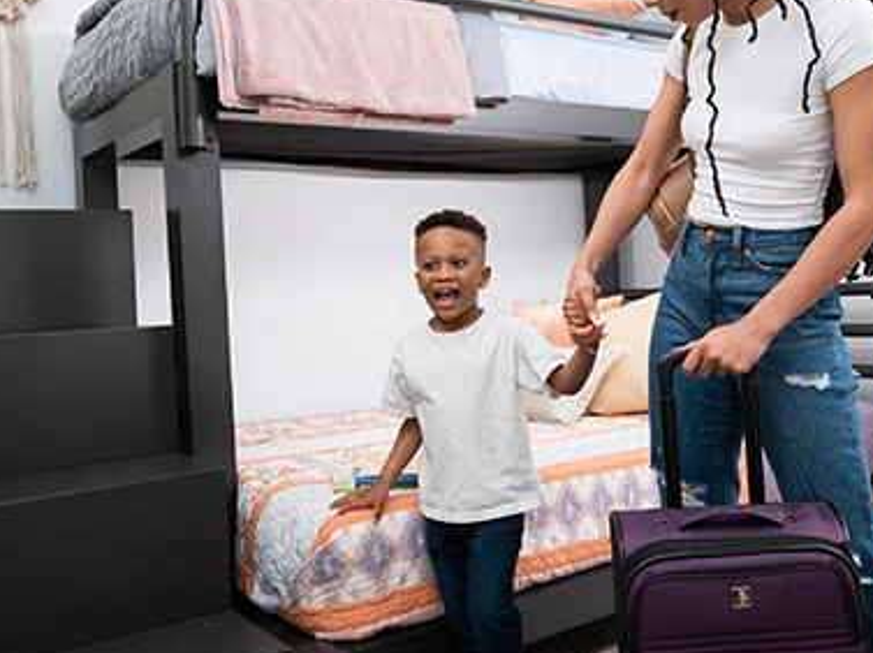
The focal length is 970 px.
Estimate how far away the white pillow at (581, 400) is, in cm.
266.8
